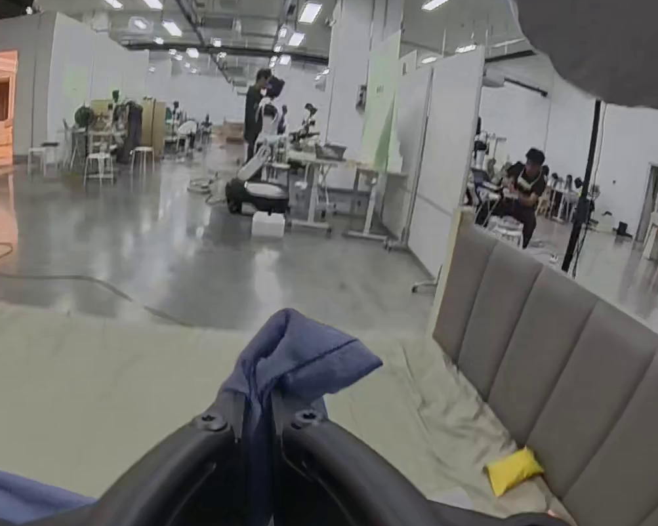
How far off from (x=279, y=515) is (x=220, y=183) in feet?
17.713

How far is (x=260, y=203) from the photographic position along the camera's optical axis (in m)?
3.847

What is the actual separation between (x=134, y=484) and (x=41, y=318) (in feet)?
3.524

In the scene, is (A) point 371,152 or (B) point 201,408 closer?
(B) point 201,408

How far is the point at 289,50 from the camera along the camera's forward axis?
6.367 meters

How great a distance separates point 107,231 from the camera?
2913 mm

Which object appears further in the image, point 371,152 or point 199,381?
point 371,152

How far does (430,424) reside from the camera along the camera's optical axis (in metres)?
0.756

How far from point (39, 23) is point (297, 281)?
22.011 ft

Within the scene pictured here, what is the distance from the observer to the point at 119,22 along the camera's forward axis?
18.028 feet

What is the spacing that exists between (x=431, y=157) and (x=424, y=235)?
2.193 feet

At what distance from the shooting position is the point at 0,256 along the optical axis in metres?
2.034

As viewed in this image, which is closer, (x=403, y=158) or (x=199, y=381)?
(x=199, y=381)

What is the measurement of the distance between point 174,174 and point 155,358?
537.9cm

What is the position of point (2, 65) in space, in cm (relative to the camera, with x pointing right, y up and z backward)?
(-585.6, 359.8, -430.5)

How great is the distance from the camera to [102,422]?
0.585 meters

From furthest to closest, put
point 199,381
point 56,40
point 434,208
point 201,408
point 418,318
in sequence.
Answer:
point 56,40 > point 434,208 > point 418,318 > point 199,381 > point 201,408

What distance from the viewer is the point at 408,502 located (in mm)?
60

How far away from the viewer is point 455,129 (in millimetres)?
2628

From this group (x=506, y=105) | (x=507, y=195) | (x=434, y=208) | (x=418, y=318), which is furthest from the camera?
(x=506, y=105)

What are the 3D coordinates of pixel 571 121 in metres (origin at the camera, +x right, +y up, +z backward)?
(5.275, 2.810, -6.585)

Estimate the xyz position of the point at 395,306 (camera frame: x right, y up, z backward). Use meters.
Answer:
(0.446, -0.289, -2.452)

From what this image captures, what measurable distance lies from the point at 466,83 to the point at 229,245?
7.516 ft
